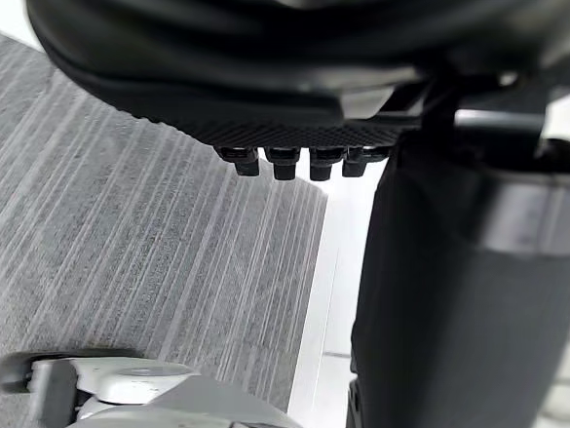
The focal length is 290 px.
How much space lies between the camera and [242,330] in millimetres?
613

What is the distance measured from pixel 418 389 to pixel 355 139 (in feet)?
0.179

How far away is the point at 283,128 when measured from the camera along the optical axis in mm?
67

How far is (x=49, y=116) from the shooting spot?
58.0cm

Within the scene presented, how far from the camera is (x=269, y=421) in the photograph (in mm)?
173

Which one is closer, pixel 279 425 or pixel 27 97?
pixel 279 425

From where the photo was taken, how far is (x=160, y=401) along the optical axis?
0.192 metres

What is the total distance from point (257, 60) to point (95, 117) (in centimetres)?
70.1

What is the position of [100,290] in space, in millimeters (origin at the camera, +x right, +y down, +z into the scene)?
(-326, 136, 532)

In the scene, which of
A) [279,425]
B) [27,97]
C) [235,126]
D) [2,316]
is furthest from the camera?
[27,97]

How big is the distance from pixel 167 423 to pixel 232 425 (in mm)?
33

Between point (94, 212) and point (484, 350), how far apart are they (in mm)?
648

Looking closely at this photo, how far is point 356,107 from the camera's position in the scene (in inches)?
2.14

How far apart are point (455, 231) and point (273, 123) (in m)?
0.040

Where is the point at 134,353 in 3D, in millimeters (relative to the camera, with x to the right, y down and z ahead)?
(-266, 248, 525)

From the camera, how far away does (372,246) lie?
0.067m

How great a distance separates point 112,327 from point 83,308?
0.057m

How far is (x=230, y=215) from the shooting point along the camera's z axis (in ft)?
2.216

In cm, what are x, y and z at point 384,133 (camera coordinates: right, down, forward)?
(2.2, -1.8, 6.5)

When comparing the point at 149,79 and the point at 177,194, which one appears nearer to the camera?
the point at 149,79

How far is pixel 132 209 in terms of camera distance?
1.945 feet

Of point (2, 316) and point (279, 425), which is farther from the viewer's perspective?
point (2, 316)

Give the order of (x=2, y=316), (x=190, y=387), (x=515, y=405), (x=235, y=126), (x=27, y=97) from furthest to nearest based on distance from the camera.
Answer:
(x=27, y=97)
(x=2, y=316)
(x=190, y=387)
(x=235, y=126)
(x=515, y=405)
